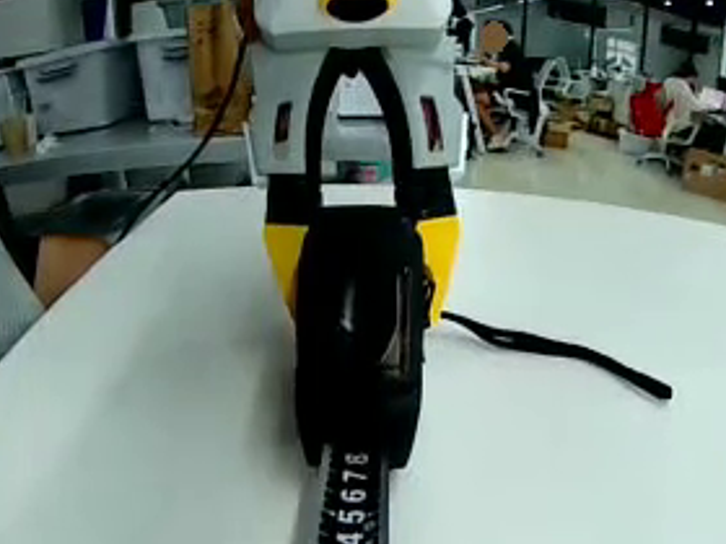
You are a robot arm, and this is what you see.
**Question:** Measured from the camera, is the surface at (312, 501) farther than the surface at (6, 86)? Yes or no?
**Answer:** No

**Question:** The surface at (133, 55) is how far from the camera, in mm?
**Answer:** 1304

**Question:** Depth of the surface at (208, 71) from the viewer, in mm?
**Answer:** 1046

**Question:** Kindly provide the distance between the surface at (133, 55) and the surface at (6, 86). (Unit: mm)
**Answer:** 353

